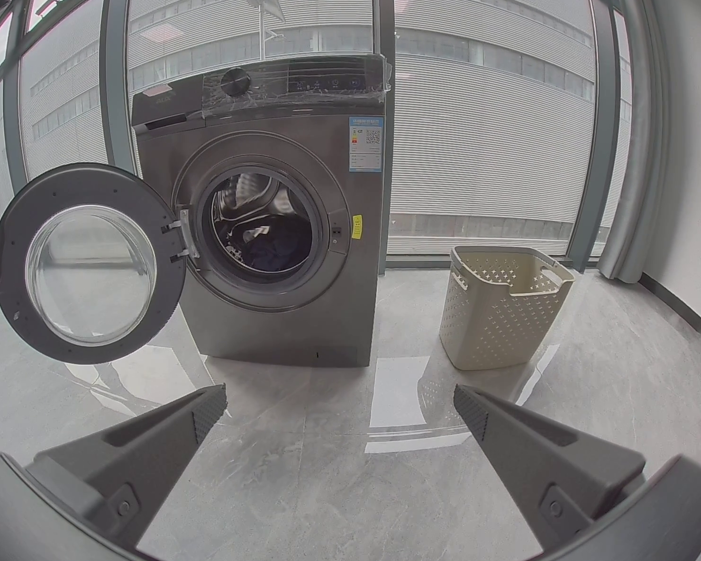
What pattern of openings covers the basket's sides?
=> Holes
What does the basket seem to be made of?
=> It seems to be made of plastic.
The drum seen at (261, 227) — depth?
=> 60.8 centimetres
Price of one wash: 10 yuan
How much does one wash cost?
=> 10 yuan
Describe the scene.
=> A dark grey front-loading appliance stands open in front of tall windows, with dark fabric inside it. A beige container sits on the shiny grey floor to its right. Two dark gripper fingers reach in from the bottom of the view, and a grey curtain hangs at the right.
